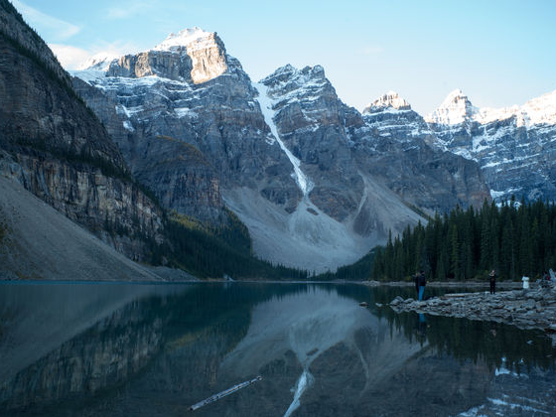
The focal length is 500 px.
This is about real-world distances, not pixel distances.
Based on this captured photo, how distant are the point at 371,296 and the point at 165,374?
49.8 meters

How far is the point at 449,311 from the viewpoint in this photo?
33.9 metres

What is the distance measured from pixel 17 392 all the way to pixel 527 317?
25.9 metres

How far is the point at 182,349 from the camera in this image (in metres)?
18.2

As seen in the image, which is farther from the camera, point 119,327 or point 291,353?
point 119,327

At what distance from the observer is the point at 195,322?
2809cm

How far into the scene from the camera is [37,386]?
40.1ft

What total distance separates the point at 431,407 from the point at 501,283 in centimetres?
7215

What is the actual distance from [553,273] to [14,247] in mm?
71742

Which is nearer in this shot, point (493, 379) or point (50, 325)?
point (493, 379)

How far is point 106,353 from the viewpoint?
54.5 feet

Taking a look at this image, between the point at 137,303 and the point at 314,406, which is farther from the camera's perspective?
the point at 137,303

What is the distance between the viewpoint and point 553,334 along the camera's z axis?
2285 centimetres

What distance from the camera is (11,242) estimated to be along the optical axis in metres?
76.2

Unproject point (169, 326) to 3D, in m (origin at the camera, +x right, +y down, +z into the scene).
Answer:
(-5.52, 5.97, 25.51)

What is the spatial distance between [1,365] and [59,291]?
134 feet

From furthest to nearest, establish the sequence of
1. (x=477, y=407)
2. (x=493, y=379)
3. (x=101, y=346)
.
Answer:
(x=101, y=346), (x=493, y=379), (x=477, y=407)

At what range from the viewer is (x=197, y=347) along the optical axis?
19.1 metres

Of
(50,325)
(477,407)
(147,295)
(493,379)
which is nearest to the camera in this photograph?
(477,407)

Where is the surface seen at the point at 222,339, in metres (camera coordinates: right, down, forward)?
(-2.35, 5.57, 21.46)

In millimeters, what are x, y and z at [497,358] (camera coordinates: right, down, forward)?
(7264, 4972, 16804)

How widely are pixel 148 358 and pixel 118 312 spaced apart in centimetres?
1686

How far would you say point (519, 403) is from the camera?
1162cm
